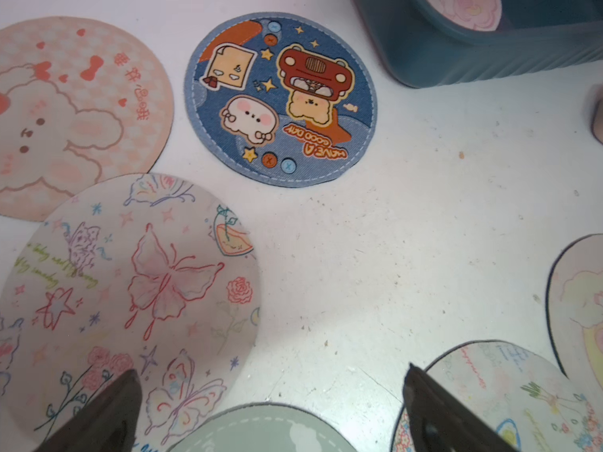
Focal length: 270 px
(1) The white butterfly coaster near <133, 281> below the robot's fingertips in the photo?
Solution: No.
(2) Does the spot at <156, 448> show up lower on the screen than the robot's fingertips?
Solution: Yes.
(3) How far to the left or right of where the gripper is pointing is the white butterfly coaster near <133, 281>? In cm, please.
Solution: Best guess: 9.7 centimeters left.
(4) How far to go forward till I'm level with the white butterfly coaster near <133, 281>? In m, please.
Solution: Something like 0.095 meters.
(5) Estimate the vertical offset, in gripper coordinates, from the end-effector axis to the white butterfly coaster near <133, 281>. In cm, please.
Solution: Go 2.8 centimeters down.
